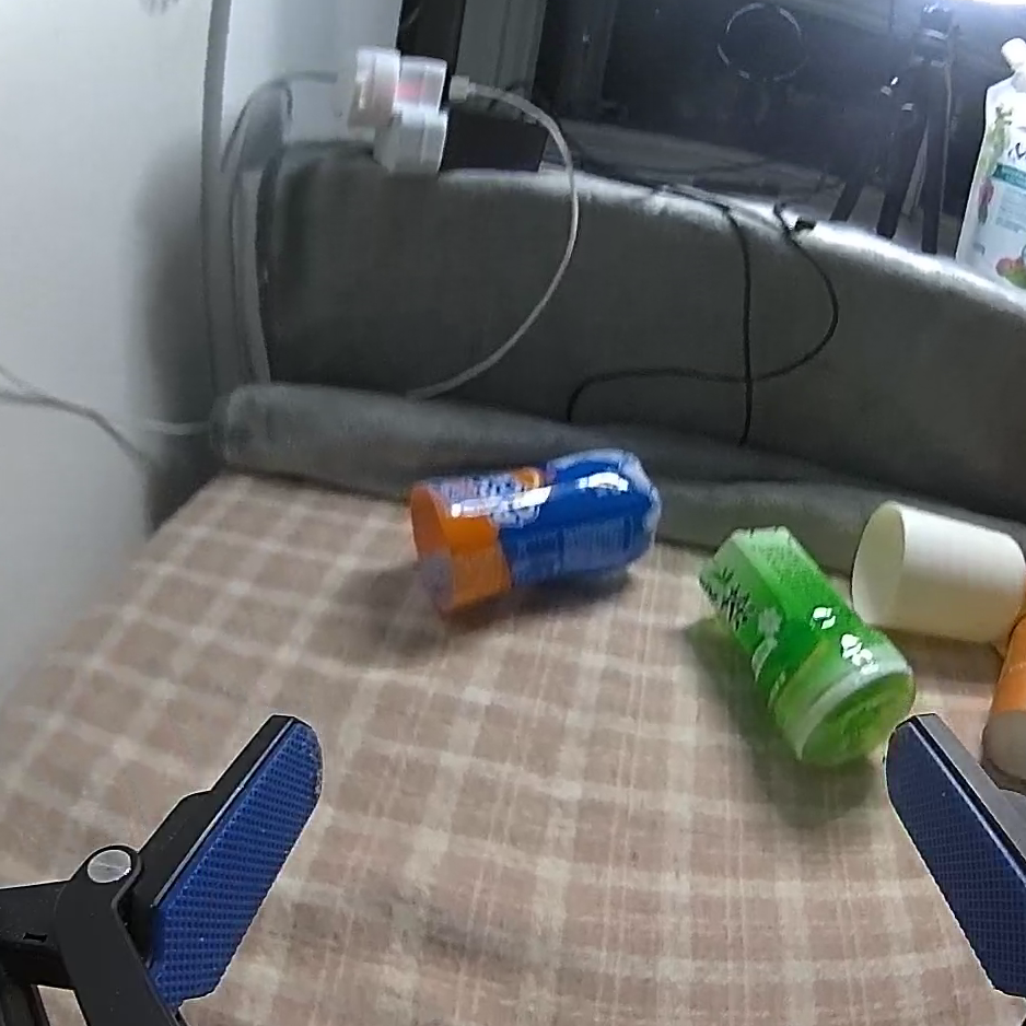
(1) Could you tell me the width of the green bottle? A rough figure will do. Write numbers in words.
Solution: Five centimetres.
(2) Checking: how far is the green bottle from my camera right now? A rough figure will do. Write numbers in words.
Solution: Twenty-seven centimetres.
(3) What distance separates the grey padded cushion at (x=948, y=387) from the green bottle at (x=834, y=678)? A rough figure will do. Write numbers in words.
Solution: Twenty-three centimetres.
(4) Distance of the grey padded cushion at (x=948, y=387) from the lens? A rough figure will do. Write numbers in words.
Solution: Thirty-nine centimetres.
